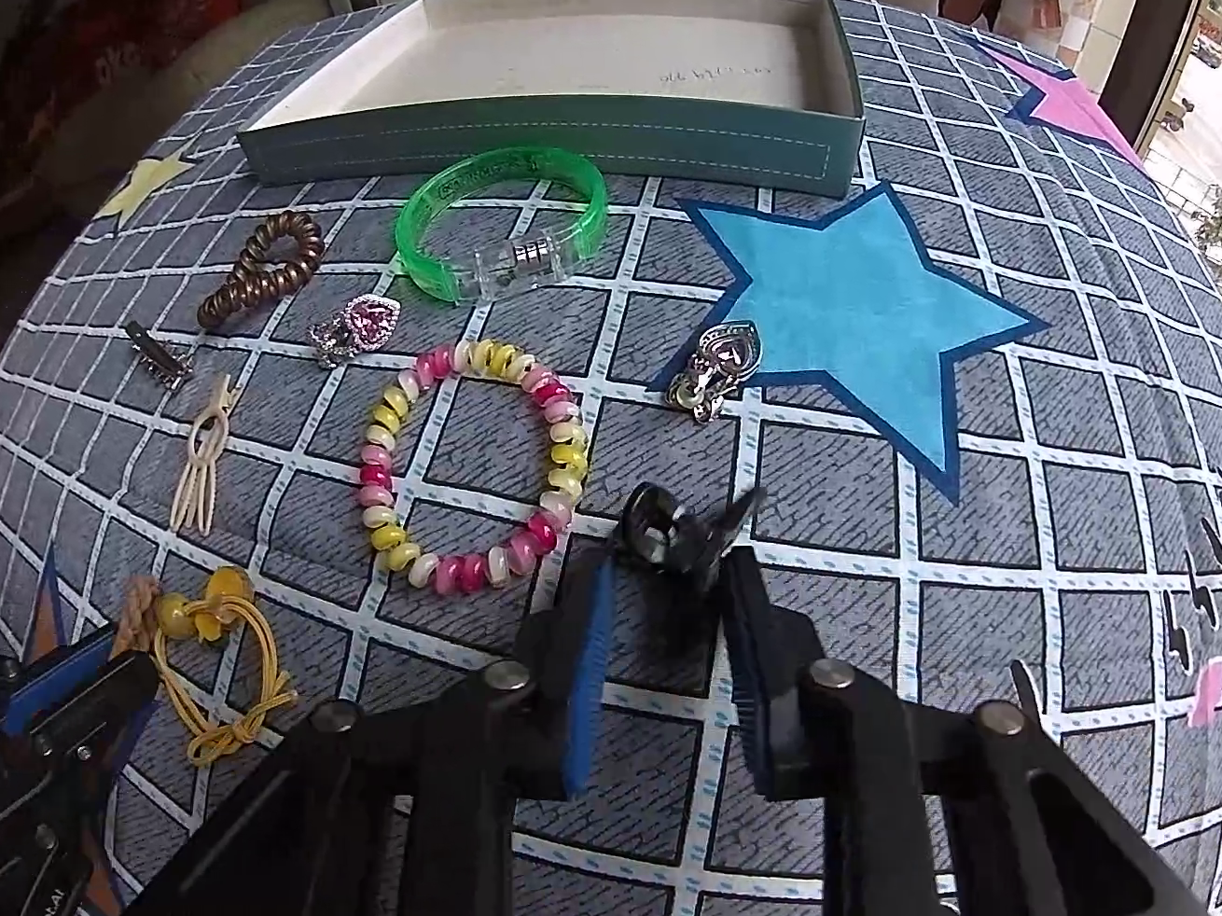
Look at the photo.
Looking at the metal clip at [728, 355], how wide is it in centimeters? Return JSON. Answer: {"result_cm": 1.6}
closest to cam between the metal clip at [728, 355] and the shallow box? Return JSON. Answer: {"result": "metal clip"}
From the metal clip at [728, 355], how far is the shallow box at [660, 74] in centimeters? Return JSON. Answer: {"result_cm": 18.6}
